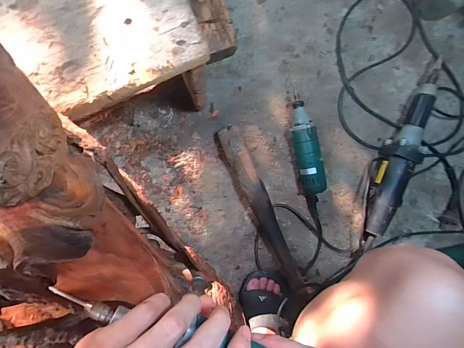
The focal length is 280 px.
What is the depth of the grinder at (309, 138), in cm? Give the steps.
Edge pixels: (295, 94), (315, 195)
Real span ~ 21.8 cm
Span in pixels = sqrt((315 - 295)**2 + (195 - 94)**2) = 103 px
Distance = focal length * real span / span in pixels = 280 * 21.8 / 103 = 59.3 cm
